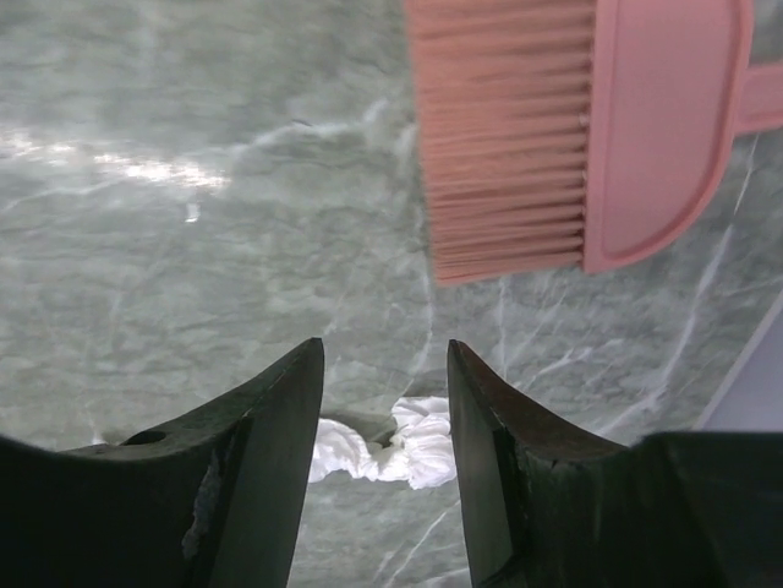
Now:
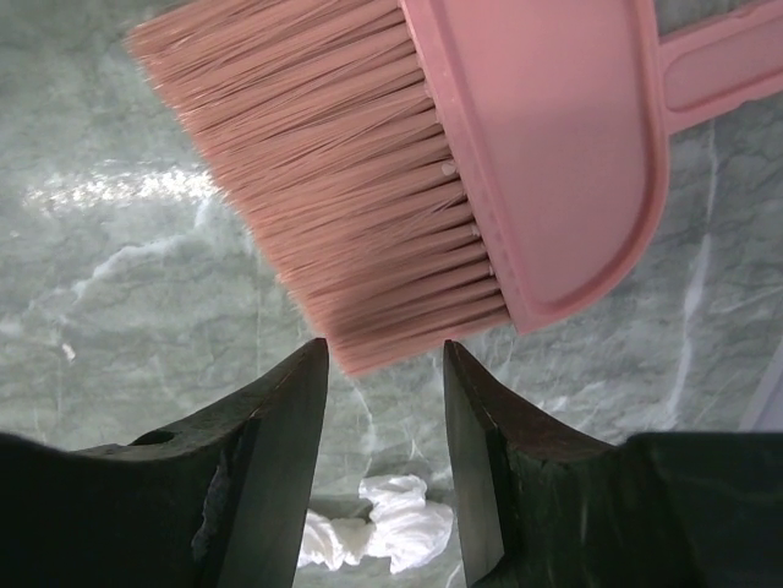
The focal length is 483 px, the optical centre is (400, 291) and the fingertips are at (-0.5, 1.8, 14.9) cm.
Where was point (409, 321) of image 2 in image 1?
[505, 242]
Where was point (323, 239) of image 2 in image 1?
[472, 152]
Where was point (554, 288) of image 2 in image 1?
[620, 240]
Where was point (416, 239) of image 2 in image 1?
[538, 171]
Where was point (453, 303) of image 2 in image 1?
[542, 233]
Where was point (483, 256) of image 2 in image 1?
[580, 199]
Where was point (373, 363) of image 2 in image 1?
[461, 274]
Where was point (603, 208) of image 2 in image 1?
[674, 181]
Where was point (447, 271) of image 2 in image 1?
[549, 205]
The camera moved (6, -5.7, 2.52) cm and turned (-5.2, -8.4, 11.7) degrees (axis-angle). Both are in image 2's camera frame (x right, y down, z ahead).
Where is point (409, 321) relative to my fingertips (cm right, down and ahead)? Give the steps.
Same point in image 1: (505, 242)
Lens distortion: small
Without the rotation = (505, 242) rotated by (5.2, 8.4, -11.7) degrees = (566, 165)
Disparity in x = 566 − 409 = 157 px
Pixels from centre = 566 − 400 = 166 px
Depth = (focal length × move right − pixels from centre × move ahead) ÷ disparity = (483 × 6 − 166 × 2.52) ÷ 157 = (2898 − 418.32) ÷ 157 = 2479.68 ÷ 157 = 15.8 cm
Right of the camera = (x − centre x) × depth ÷ focal length = (409 − 400) × 15.8 ÷ 483 = 0.3 cm
Down from the camera = (y − centre y) × depth ÷ focal length = (321 − 291) × 15.8 ÷ 483 = 1.0 cm
Offset = (right, down, depth) − fingertips = (0.3, 1.0, 15.8) − (-0.5, 1.8, 14.9) = (0.8, -0.8, 0.9) cm
If I closed now, would that point be between the fingertips? maybe
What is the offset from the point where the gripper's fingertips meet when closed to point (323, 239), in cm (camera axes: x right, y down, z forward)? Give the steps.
Same point in image 1: (472, 152)
Lens distortion: small
Without the rotation = (472, 152) rotated by (5.2, 8.4, -11.7) degrees = (513, 78)
Disparity in x = 513 − 323 = 190 px
Pixels from centre = 513 − 400 = 113 px
Depth = (focal length × move right − pixels from centre × move ahead) ÷ disparity = (483 × 6 − 113 × 2.52) ÷ 190 = (2898 − 284.76) ÷ 190 = 2613.24 ÷ 190 = 13.8 cm
Right of the camera = (x − centre x) × depth ÷ focal length = (323 − 400) × 13.8 ÷ 483 = -2.2 cm
Down from the camera = (y − centre y) × depth ÷ focal length = (239 − 291) × 13.8 ÷ 483 = -1.5 cm
Offset = (right, down, depth) − fingertips = (-2.2, -1.5, 13.8) − (-0.5, 1.8, 14.9) = (-1.7, -3.3, -1.1) cm
If I closed now, would that point be between the fingertips? no
